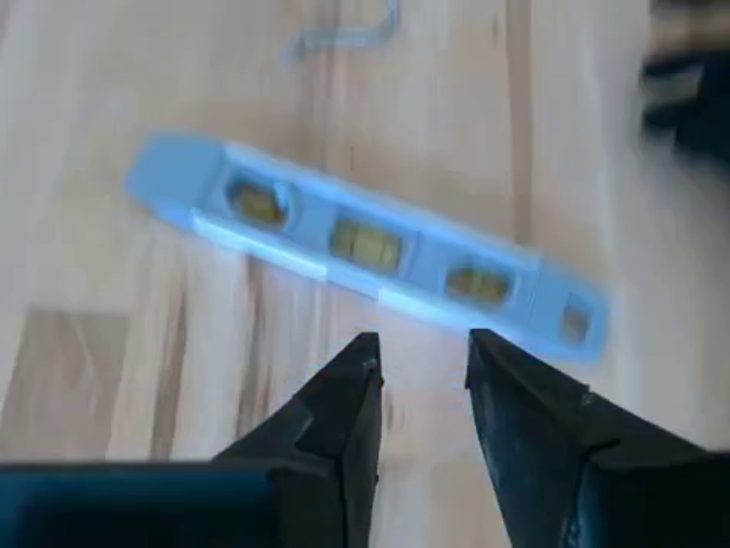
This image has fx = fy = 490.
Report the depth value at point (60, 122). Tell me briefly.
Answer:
The depth is 241 mm.
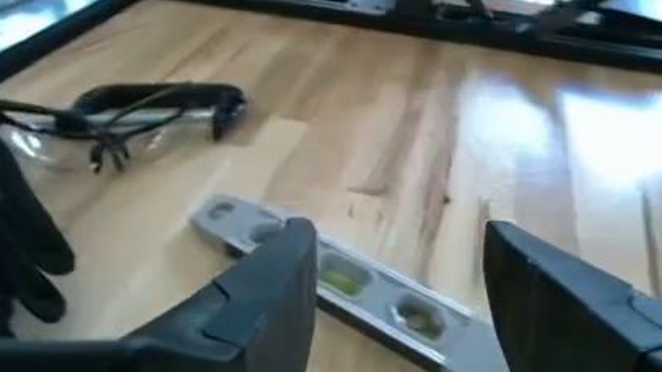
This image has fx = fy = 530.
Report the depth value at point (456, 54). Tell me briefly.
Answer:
The depth is 593 mm.
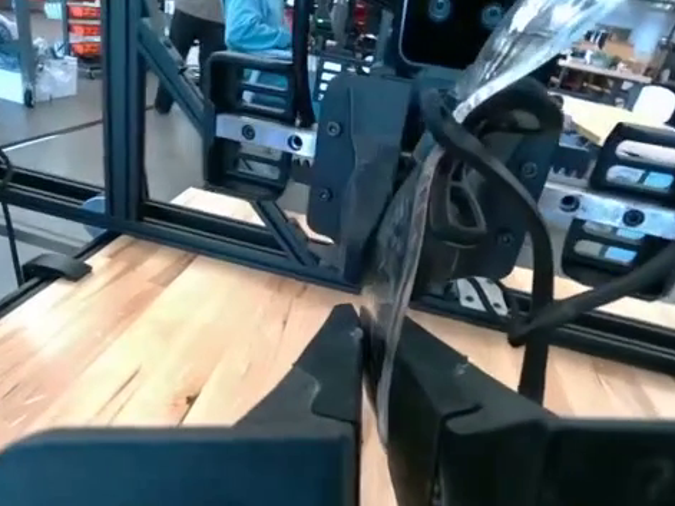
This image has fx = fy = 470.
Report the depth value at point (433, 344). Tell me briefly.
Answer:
The depth is 83 mm.
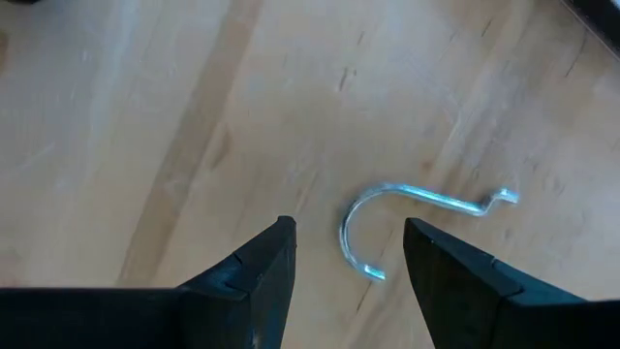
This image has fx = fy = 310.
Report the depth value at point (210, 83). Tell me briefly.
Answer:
The depth is 122 mm.
